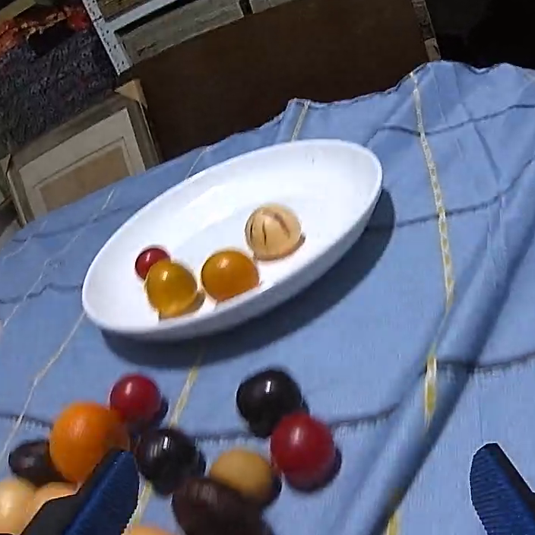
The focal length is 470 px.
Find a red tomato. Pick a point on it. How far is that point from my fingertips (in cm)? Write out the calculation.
Where the fingertips would meet: at (310, 454), depth: about 12.9 cm
Red tomato: at (136, 398), depth: about 24.8 cm
Ahead = object depth - fingertip depth = 24.8 - 12.9 = 11.9 cm
Right of the fingertips: about -9.6 cm
Down from the fingertips: about 0.5 cm
Distance = sqrt(ahead^2 + right^2 + down^2) = sqrt(11.9^2 + (-9.6)^2 + 0.5^2) = 15.3 cm
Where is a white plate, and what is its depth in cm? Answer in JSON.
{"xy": [330, 182], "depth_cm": 38.7}
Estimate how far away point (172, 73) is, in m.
1.20
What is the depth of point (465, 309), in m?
0.22
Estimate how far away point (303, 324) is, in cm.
28.4
